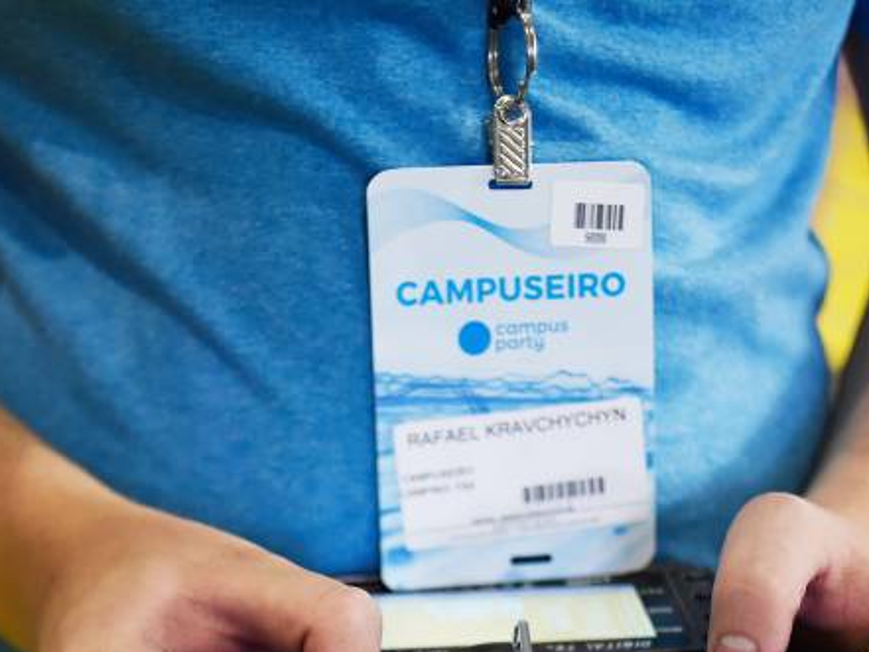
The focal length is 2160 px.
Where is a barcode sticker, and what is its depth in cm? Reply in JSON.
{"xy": [523, 471], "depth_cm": 67.0}
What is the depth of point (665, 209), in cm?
64.7
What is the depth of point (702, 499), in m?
0.68
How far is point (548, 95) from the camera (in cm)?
62.1
